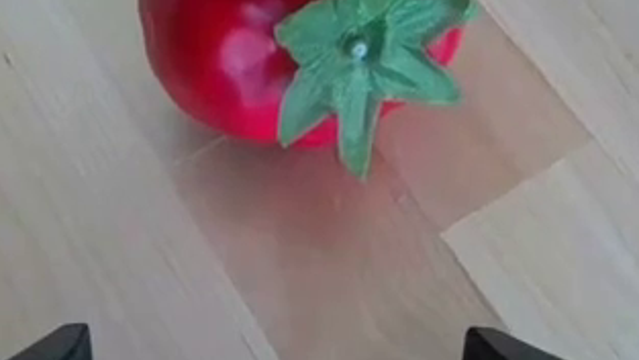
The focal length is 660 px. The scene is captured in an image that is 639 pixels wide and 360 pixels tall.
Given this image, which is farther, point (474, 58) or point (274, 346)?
point (474, 58)

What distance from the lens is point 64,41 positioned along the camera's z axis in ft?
0.580

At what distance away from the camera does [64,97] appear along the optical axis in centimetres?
17.0

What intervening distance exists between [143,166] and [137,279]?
2.9 cm

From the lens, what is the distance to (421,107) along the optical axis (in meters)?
0.176

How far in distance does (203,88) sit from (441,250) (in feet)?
0.219

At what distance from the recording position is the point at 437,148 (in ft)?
0.562

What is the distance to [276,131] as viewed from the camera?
5.76 inches

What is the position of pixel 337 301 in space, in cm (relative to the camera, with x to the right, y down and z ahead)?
(0.4, 2.8, 15.3)

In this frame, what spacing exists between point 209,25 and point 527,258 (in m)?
0.089

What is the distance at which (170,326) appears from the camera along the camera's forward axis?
0.147 metres

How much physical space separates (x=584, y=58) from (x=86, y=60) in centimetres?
12.9

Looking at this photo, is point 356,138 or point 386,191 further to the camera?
point 386,191

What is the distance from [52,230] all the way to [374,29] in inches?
3.46

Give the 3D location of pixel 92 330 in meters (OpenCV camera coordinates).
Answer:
(-0.052, 0.034, 0.145)

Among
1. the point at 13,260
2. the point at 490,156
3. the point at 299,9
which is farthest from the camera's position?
the point at 490,156

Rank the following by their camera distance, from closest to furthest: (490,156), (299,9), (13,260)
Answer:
(299,9) → (13,260) → (490,156)

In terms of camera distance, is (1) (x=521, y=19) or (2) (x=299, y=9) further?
(1) (x=521, y=19)

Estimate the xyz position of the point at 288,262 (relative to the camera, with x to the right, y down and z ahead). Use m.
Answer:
(-0.007, 0.019, 0.156)

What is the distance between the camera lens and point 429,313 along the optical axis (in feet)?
0.504

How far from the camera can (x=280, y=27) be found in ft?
0.406

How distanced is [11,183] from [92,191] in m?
0.021

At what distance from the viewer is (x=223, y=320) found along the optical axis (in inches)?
5.86
